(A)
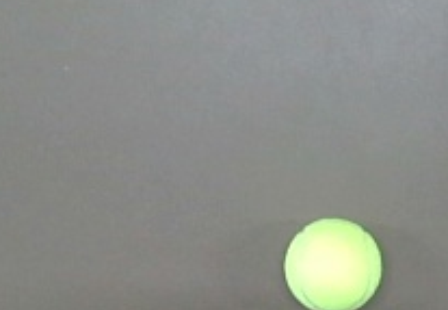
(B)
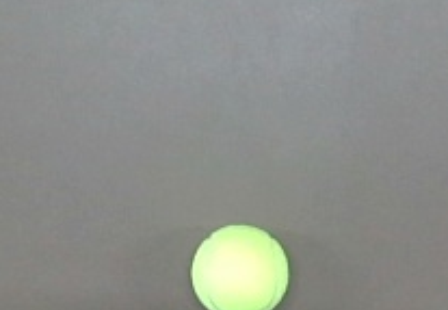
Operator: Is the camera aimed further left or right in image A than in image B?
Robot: left
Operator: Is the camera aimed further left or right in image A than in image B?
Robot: left
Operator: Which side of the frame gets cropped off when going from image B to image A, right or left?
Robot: right
